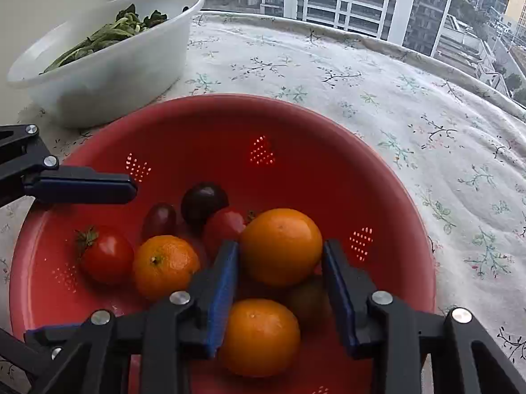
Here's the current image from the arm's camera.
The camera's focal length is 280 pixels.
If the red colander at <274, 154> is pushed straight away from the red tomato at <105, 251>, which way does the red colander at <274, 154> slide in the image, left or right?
right

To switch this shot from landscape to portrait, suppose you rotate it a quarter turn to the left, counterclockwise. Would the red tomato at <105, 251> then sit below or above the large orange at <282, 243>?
below

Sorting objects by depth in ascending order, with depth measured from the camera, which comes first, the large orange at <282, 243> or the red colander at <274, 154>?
the large orange

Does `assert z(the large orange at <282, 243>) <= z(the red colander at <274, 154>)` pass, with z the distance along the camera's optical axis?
yes

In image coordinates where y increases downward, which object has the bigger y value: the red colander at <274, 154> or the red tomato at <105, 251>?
the red tomato

